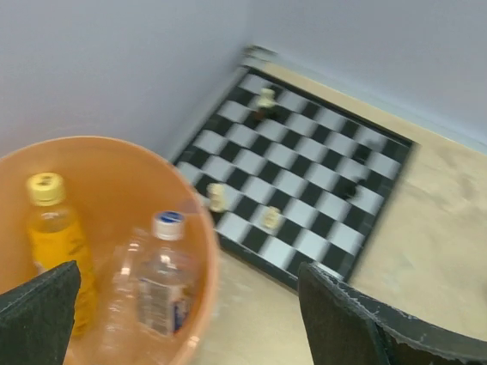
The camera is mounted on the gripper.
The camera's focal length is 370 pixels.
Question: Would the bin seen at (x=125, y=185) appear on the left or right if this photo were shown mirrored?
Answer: right

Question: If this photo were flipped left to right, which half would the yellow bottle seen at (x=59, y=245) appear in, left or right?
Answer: right

